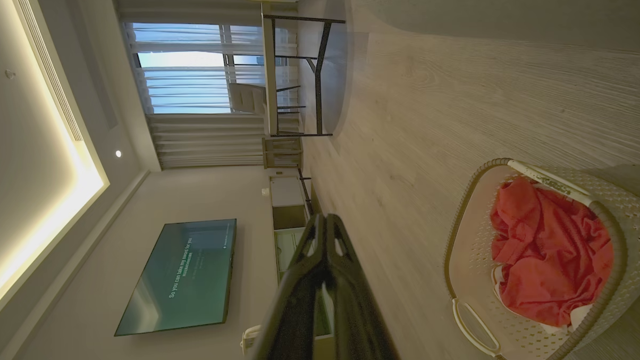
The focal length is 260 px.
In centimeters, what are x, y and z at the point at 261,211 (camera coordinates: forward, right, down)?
(349.7, -78.1, 42.0)

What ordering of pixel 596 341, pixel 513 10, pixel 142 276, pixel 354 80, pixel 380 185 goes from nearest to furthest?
1. pixel 513 10
2. pixel 596 341
3. pixel 380 185
4. pixel 354 80
5. pixel 142 276

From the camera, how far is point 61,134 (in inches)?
112.27

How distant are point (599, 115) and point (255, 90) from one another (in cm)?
395.5

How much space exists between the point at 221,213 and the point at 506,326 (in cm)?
343.8

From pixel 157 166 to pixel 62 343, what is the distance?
9.189ft

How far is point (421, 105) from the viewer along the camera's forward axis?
81.6 cm

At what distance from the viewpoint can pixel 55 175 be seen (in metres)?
2.753

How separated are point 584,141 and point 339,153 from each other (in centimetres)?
145.3

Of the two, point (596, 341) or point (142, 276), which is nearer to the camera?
point (596, 341)

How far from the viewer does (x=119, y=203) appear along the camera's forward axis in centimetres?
350.7

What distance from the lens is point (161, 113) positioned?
4033mm

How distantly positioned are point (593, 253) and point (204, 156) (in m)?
4.701

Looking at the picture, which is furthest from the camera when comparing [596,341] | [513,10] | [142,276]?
[142,276]

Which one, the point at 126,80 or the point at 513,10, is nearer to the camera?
the point at 513,10

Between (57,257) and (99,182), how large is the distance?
3.384 ft

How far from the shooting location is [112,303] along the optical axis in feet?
7.629

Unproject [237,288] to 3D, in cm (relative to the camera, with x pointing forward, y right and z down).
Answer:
(248.7, -78.2, 102.9)

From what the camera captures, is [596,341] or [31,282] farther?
[31,282]

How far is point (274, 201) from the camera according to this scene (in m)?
2.637

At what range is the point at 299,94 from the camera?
3.656m

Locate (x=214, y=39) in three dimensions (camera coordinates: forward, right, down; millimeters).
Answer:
(3683, -1492, -1995)

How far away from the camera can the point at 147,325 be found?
2084mm
